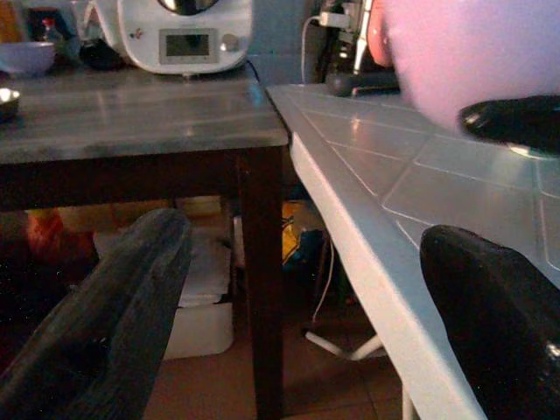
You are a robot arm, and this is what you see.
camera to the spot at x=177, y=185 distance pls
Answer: roughly 45.9 centimetres
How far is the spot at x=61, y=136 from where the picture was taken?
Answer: roughly 42.9 centimetres
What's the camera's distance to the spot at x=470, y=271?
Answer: roughly 7.8 centimetres
